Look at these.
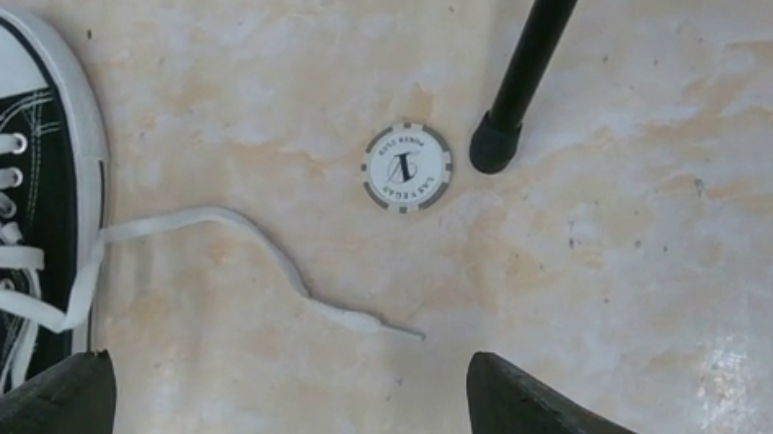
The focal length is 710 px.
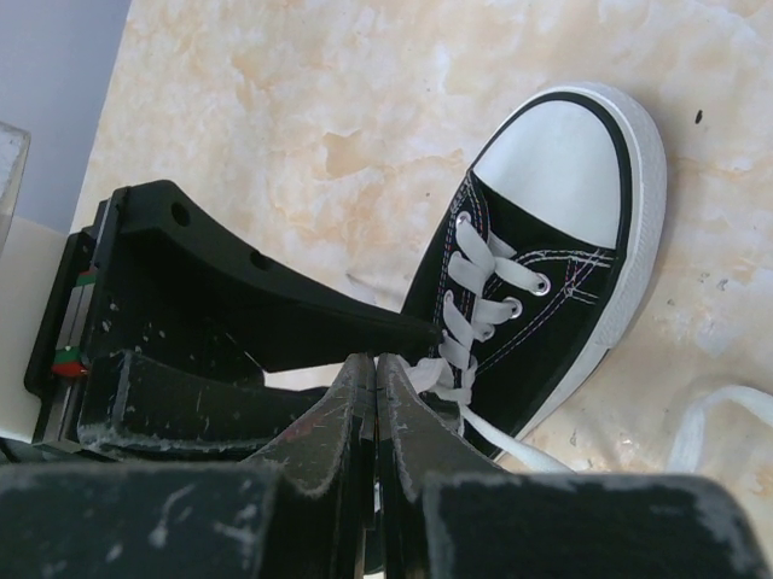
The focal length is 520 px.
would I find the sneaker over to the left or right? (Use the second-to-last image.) Left.
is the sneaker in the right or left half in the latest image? Right.
